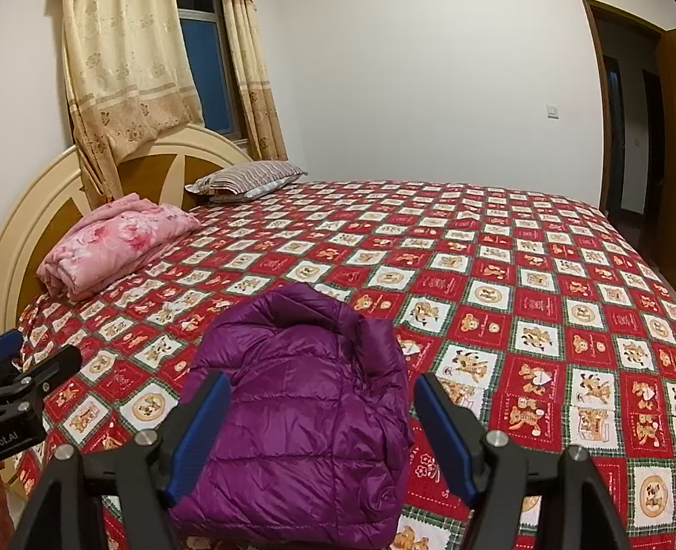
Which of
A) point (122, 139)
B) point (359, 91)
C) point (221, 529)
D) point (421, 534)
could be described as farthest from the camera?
point (359, 91)

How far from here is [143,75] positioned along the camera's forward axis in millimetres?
1053

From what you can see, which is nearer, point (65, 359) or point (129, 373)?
point (65, 359)

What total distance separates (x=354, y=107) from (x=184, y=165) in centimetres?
135.6

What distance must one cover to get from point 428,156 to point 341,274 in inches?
71.10

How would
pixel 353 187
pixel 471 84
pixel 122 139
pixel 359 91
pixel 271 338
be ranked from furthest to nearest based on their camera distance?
pixel 359 91, pixel 471 84, pixel 353 187, pixel 122 139, pixel 271 338

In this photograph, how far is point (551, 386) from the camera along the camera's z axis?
312mm

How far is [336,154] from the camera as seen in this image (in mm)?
2357

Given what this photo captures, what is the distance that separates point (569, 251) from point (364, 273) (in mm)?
552

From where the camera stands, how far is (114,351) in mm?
455

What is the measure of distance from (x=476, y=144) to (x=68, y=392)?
2424 mm

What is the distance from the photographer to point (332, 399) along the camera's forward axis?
26.7cm

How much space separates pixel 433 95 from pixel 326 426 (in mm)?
2276

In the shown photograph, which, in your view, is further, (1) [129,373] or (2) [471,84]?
(2) [471,84]

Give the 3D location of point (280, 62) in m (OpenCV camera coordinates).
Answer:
(-0.427, -1.723, 2.031)

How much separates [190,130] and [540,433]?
185.2cm

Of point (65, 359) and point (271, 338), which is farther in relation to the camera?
point (271, 338)

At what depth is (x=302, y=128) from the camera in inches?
92.27

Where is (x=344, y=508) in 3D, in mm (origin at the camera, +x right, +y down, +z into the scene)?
(8, 174, 183)

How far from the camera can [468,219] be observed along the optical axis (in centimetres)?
87.2

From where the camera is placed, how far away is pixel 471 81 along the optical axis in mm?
1717

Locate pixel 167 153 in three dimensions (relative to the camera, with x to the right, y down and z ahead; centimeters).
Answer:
(-86.3, -64.4, 132.6)

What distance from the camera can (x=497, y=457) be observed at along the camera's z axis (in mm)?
68
